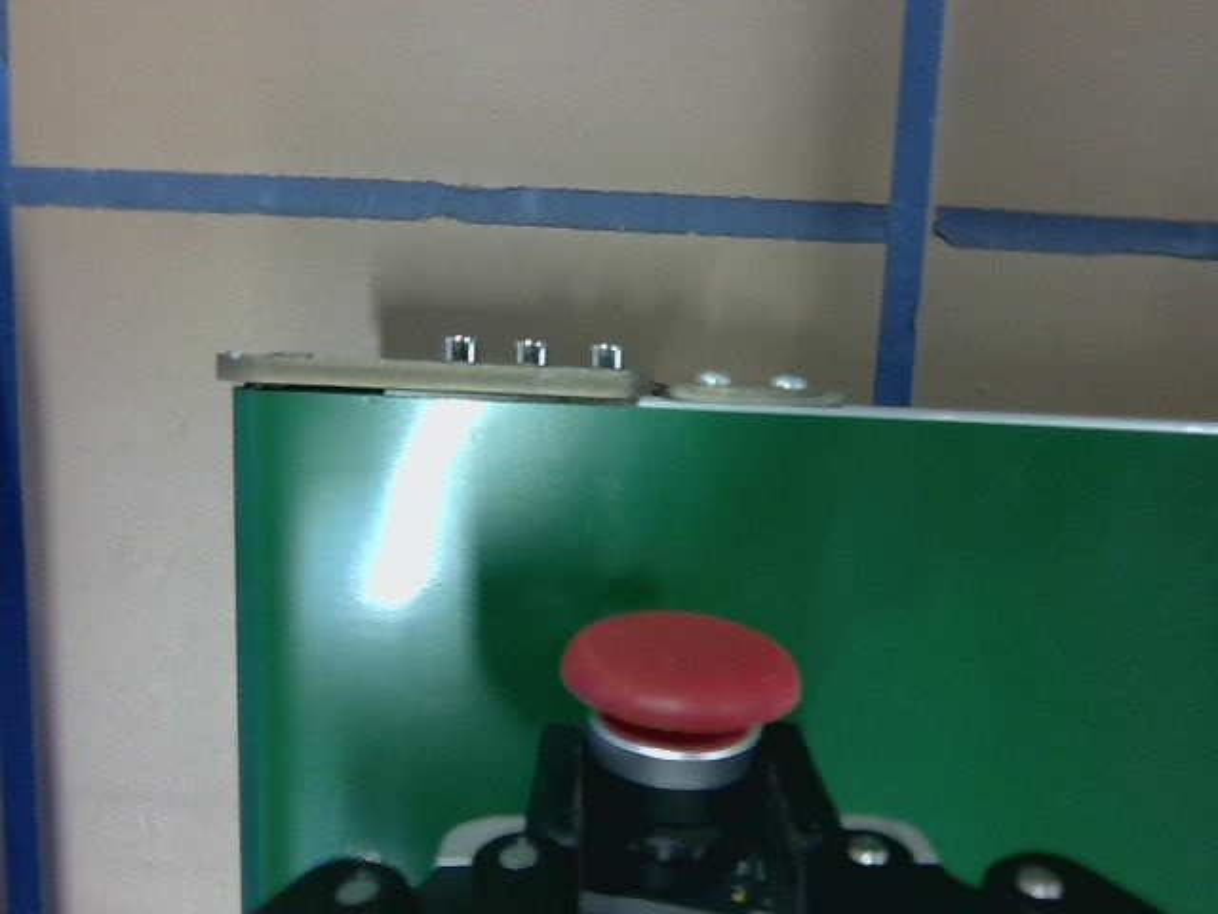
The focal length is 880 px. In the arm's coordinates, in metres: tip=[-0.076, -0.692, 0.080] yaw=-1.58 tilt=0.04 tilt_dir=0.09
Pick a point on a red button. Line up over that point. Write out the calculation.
Red button: at (691, 676)
Going straight down, the gripper lands at: (682, 777)
Gap right in the picture ≈ 0.001 m
Gap up in the picture ≈ 0.022 m
Picture right, in the arm's axes = (cos(yaw), sin(yaw)) = (cos(-1.58), sin(-1.58)) = (-0.009, -1.000)
Picture up, in the arm's axes = (-sin(yaw), cos(yaw)) = (1.000, -0.009)
Move = gap right × picture right + gap up × picture up = 0.001 × (-0.009, -1.000) + 0.022 × (1.000, -0.009) = (0.022, -0.001) m
Goal = tip + move = (-0.076, -0.692) + (0.022, -0.001) = (-0.054, -0.693) m
Length of the move = √(0.022² + (-0.001)²) = 0.022 m
Lined up already (within 0.02 m)? 0.022 ≥ 0.02, so no
